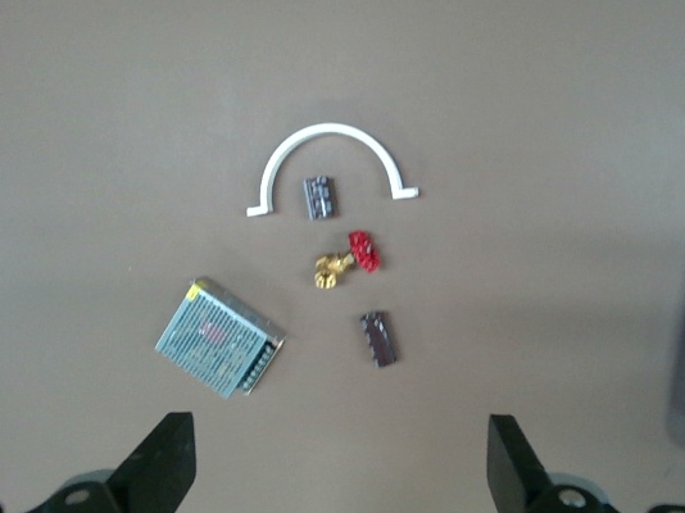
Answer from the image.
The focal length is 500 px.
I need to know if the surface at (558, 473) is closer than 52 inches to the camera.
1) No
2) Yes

2

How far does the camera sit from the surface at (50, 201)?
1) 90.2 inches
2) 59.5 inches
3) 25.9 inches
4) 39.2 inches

3

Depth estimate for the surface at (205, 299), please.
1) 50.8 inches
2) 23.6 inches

2

